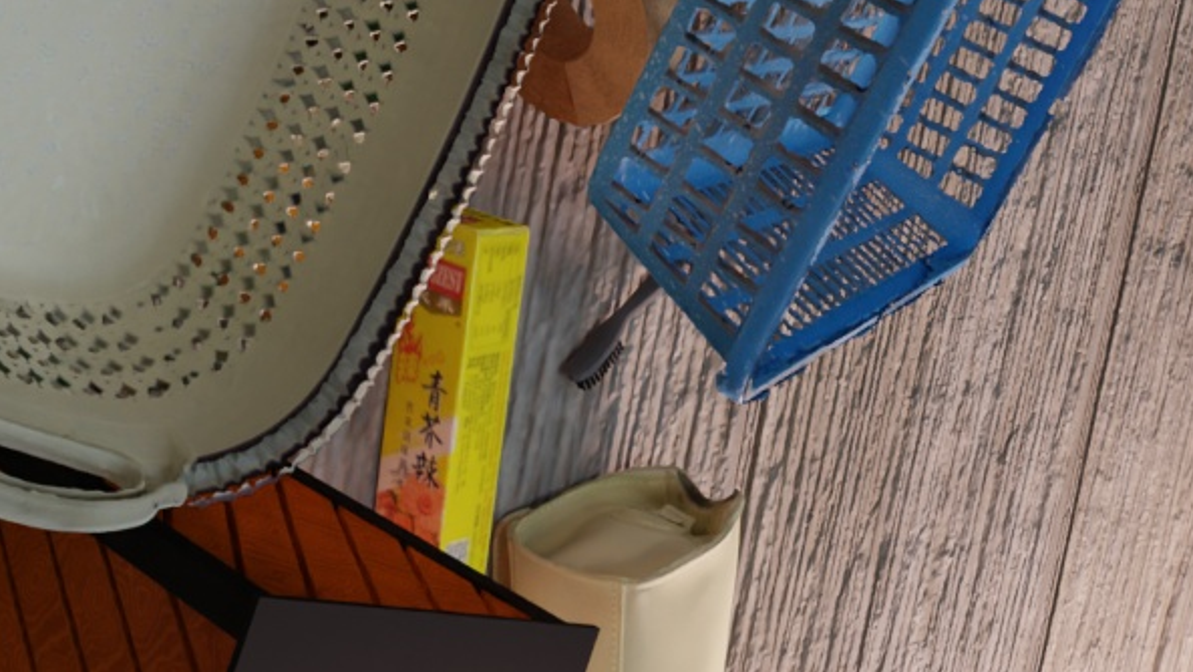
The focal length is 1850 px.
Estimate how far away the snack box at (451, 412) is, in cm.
71.6
